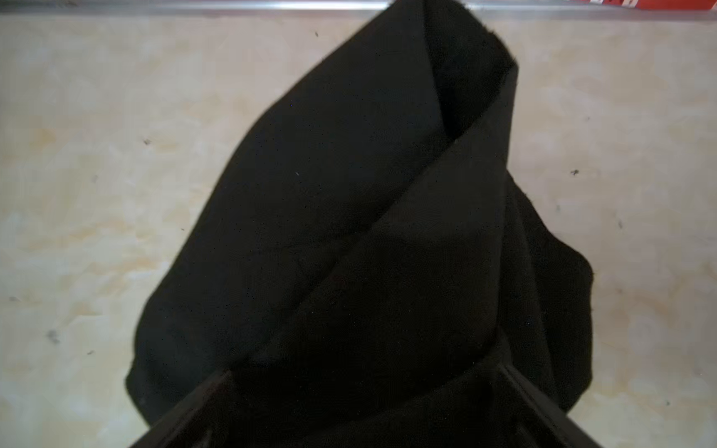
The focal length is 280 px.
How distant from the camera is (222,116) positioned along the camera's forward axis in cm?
24.0

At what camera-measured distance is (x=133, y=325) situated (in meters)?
0.20

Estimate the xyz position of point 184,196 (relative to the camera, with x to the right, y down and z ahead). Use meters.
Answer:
(-0.136, -0.020, 0.221)

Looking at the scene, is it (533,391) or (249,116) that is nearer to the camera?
(533,391)

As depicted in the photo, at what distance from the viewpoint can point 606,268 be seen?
0.18m

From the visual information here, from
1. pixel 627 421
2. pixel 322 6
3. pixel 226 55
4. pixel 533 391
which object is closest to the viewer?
pixel 533 391

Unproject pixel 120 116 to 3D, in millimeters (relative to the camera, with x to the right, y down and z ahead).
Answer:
(-207, -87, 247)

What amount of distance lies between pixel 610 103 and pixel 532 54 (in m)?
0.07

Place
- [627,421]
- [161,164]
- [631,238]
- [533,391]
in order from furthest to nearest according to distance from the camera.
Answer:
1. [161,164]
2. [631,238]
3. [627,421]
4. [533,391]

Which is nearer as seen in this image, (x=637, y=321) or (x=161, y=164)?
(x=637, y=321)

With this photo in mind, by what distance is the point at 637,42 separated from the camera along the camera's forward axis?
235 mm

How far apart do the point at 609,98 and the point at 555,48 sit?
6.1cm

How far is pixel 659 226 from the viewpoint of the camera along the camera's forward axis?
189 mm

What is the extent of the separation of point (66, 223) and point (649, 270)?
42.4cm

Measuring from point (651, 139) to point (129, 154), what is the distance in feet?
1.36

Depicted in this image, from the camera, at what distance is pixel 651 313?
0.569 feet

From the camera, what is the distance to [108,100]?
254 mm

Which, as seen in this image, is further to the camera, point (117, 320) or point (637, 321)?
point (117, 320)

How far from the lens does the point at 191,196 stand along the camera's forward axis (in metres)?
0.22

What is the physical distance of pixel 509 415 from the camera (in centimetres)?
8.2

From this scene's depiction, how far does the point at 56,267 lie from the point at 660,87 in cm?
48.8

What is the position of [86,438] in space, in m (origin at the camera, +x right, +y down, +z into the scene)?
(-0.170, 0.126, 0.177)
